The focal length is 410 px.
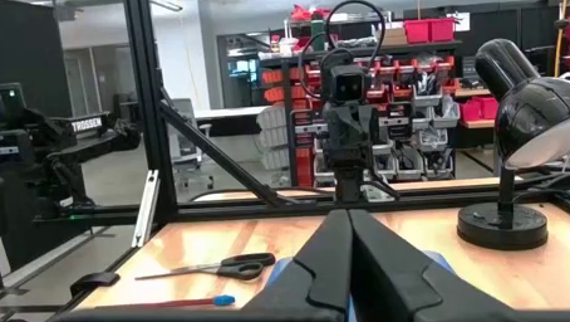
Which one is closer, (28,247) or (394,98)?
(394,98)

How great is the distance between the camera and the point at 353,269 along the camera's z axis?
85 millimetres

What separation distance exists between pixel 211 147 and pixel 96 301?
1.059 feet

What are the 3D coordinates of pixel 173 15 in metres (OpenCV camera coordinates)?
(-1.326, -1.741, 4.922)

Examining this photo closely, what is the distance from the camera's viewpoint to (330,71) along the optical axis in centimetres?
63.1

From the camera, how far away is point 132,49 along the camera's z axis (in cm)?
73.4

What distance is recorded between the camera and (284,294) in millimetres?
62

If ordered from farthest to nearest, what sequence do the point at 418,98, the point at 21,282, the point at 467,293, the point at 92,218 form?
the point at 21,282
the point at 418,98
the point at 92,218
the point at 467,293

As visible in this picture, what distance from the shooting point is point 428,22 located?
2115 millimetres

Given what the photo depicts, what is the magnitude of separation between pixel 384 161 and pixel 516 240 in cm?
176.8

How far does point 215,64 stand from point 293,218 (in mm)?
4527

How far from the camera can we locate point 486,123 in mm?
2170

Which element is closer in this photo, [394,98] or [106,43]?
[394,98]

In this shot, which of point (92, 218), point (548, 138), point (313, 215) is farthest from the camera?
point (92, 218)

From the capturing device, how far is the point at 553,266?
49.2 cm

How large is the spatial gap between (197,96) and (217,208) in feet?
14.367

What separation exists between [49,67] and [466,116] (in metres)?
2.776

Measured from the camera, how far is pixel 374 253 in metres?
0.077

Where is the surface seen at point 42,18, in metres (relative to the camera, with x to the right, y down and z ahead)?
(-1.690, -0.995, 2.897)

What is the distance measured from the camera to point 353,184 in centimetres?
75.0

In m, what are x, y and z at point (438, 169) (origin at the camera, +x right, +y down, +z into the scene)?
(0.864, 0.046, 2.236)

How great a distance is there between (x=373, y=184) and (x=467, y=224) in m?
0.211

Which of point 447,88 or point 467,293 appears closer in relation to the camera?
point 467,293
